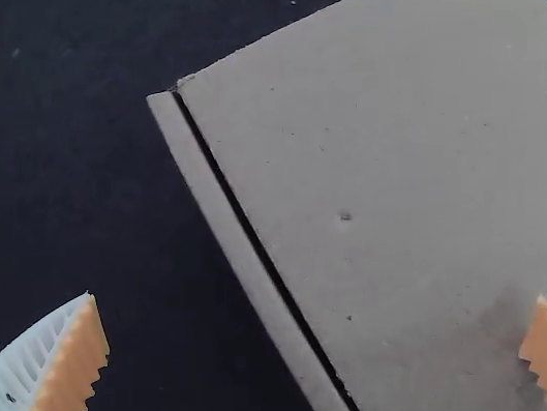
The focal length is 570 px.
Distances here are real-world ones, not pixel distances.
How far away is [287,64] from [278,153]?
0.024 metres

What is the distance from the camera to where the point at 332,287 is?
0.412ft

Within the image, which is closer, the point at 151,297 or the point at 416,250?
the point at 416,250

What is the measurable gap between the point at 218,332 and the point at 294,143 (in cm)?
9.4

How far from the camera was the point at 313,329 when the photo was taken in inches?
4.86

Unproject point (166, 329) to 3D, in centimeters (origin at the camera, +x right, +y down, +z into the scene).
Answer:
(-4.0, 4.5, 20.3)

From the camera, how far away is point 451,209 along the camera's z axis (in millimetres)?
129

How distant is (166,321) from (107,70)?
0.109 m

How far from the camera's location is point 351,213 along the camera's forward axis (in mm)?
129

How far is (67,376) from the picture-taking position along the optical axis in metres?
0.108

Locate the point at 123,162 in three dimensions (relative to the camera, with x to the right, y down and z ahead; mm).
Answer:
(-60, -17, 219)

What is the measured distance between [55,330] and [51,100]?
5.72 inches

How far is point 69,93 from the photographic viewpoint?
229mm

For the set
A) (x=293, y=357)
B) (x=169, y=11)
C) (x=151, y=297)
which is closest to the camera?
(x=293, y=357)

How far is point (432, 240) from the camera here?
0.128 m

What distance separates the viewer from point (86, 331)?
12.1 cm

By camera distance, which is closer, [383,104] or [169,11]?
[383,104]

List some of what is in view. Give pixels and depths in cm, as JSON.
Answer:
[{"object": "lid", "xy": [399, 187], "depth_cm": 13.0}]
